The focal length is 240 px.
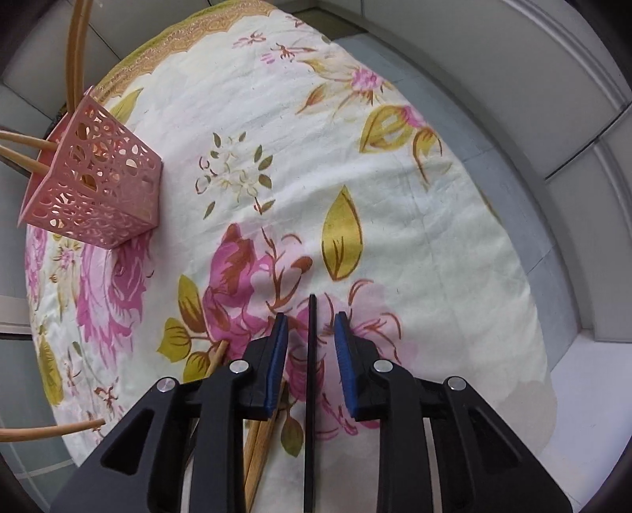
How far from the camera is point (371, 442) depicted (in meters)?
0.111

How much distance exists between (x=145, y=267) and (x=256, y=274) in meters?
0.095

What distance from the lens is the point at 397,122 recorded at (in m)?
0.141

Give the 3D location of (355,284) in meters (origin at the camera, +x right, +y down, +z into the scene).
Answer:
(0.024, 0.013, 0.129)

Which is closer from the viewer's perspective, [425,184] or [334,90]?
[425,184]

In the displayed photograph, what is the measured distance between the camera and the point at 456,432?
47 mm

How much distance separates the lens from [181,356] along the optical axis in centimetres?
13.7

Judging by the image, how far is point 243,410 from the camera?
0.066m

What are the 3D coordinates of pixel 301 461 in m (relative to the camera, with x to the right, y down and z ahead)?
(-0.006, 0.125, 0.114)

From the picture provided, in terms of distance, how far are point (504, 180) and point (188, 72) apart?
0.657 m

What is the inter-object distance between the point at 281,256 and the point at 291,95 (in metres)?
0.130

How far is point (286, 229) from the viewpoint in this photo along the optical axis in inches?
5.51

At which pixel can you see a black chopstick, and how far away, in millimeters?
[311, 355], 126 millimeters

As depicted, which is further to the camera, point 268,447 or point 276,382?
point 268,447

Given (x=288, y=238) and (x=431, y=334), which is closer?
(x=431, y=334)

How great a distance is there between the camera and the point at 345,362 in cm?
8.8

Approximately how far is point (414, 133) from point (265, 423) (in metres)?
0.207

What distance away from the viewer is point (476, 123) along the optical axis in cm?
46.2
